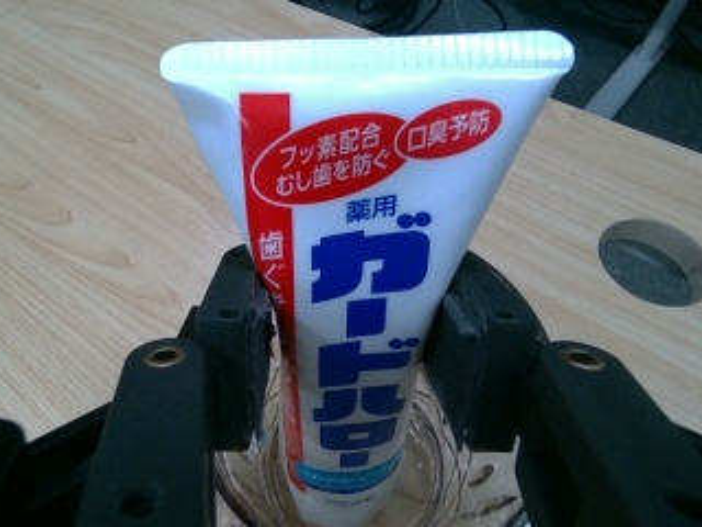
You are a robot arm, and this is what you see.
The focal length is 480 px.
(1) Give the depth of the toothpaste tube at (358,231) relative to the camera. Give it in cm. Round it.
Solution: 7 centimetres
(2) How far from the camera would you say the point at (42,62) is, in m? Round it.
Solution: 0.32 metres
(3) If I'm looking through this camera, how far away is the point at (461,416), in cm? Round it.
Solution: 8 centimetres
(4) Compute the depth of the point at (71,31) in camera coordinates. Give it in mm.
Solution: 344 millimetres
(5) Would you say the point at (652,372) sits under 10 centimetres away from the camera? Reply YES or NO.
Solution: NO
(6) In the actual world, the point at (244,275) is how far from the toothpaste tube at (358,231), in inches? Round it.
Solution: 1 inch
